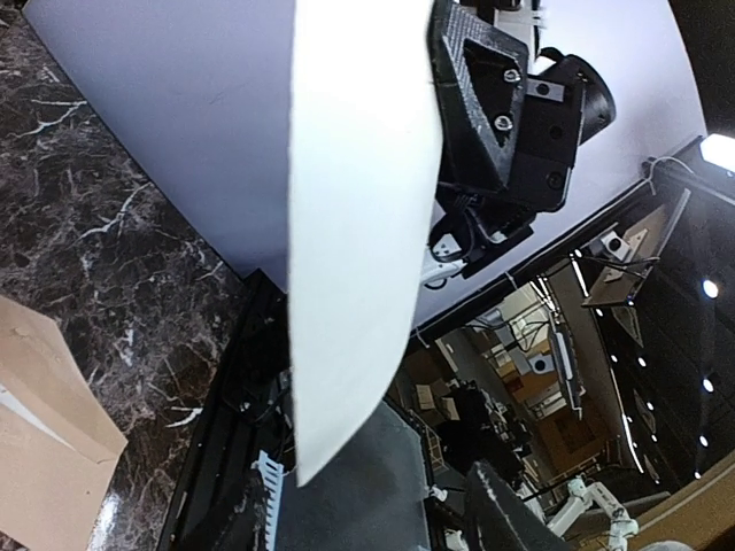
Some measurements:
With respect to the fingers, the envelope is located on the left.
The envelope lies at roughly 22.1 centimeters from the camera.
